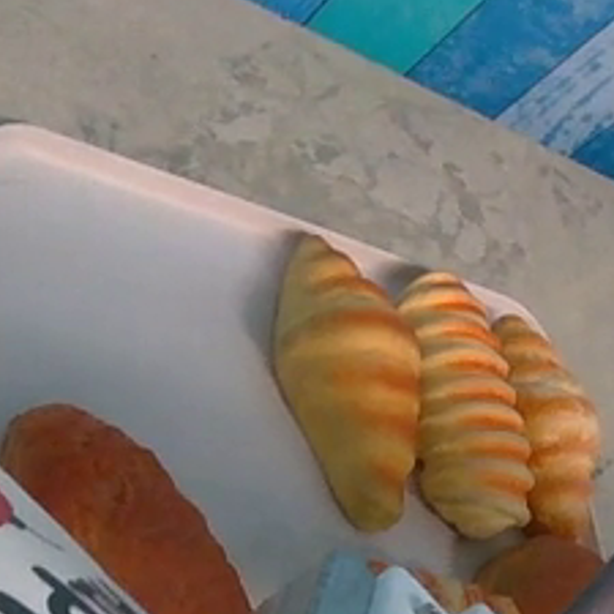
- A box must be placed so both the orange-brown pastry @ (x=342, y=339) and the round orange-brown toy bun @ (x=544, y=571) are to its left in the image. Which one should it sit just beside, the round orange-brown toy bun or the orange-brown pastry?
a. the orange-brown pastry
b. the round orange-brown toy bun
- b
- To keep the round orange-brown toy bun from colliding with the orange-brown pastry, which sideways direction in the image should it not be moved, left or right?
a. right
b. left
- b
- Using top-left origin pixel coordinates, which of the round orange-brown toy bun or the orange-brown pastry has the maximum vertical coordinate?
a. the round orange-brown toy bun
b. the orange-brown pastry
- a
